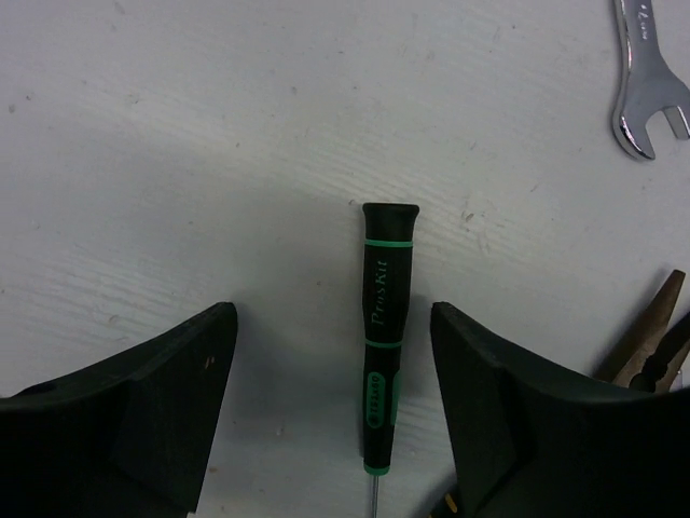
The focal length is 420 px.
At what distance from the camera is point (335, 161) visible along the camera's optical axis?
151 mm

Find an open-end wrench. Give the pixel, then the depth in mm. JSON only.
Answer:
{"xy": [642, 76], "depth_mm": 158}

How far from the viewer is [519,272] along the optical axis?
0.532 feet

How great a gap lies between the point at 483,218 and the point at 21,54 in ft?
0.554

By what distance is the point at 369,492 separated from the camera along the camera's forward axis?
0.166 metres

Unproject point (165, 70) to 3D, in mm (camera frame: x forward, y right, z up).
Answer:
(143, -62, 66)

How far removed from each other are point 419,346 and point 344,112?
0.298ft

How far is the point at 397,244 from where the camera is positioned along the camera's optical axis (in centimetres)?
13.5

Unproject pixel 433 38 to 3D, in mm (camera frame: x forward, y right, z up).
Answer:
(150, 31, 82)

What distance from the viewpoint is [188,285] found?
15.1cm

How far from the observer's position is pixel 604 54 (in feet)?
0.513

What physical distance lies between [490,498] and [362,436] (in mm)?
78

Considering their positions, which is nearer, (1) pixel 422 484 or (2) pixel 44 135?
(2) pixel 44 135

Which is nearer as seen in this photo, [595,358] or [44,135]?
[44,135]

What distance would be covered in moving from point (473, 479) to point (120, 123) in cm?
15.4

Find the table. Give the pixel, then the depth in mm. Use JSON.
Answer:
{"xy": [162, 130], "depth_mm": 145}

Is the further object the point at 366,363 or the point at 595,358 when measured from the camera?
the point at 595,358

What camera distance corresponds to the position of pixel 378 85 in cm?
15.0

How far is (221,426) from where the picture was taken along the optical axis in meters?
0.157
